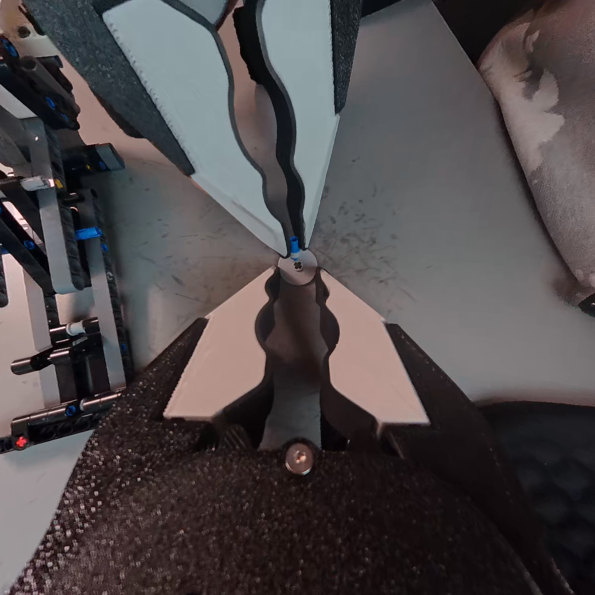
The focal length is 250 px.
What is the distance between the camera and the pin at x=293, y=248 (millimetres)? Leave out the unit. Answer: 141
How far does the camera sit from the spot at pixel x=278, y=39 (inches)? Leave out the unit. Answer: 3.1
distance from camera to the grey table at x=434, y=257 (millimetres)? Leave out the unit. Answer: 161
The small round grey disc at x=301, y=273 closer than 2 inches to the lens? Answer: Nope
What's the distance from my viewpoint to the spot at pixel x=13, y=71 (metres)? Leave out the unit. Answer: 0.095
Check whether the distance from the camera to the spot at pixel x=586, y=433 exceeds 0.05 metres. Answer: Yep
